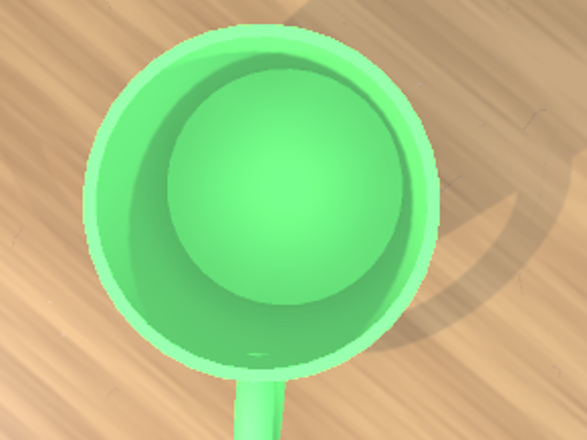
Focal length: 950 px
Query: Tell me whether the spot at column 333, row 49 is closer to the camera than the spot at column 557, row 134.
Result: Yes.
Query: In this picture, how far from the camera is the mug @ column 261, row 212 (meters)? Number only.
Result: 0.320
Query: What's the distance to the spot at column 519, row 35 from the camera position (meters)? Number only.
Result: 0.315
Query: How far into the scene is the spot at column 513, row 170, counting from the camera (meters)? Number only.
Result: 0.318
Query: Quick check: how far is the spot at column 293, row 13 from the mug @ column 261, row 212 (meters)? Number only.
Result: 0.069
